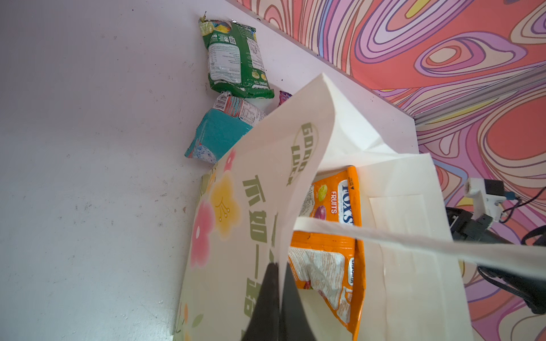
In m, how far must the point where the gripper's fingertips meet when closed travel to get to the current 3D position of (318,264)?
0.137

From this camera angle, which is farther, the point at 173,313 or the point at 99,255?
the point at 173,313

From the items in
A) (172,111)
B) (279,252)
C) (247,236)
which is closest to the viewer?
(279,252)

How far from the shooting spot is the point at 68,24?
258 millimetres

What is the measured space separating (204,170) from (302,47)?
428 millimetres

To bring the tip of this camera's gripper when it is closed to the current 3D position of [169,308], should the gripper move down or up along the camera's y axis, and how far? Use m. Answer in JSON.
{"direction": "down", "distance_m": 0.126}

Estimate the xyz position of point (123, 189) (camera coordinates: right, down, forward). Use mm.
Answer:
(-199, 27, 253)

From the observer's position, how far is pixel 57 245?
8.39 inches

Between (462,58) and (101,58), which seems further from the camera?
(462,58)

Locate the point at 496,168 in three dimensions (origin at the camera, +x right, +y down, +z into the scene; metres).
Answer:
(0.716, 0.002, 0.610)

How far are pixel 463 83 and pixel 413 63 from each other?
22.1cm

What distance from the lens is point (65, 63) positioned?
0.813ft

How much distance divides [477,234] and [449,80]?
0.534 metres

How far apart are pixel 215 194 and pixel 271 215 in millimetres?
92

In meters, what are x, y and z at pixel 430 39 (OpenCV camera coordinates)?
(0.419, -0.321, 0.507)

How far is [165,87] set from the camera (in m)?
0.306

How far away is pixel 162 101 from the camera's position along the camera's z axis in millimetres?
300

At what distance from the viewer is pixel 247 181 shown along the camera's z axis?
0.449 ft

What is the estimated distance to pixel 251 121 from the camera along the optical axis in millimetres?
332

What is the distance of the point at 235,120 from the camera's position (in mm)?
309

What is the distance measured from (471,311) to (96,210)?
3.226 feet

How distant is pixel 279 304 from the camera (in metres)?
0.070

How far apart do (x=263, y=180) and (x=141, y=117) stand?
0.258 m

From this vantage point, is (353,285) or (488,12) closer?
(353,285)

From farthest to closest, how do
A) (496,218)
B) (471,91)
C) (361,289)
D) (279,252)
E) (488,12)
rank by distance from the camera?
(471,91)
(488,12)
(496,218)
(361,289)
(279,252)

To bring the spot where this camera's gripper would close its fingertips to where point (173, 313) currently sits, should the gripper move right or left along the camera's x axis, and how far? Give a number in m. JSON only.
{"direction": "left", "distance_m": 0.135}

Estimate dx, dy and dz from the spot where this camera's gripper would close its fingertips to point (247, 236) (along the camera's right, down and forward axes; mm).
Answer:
(-16, -10, 25)
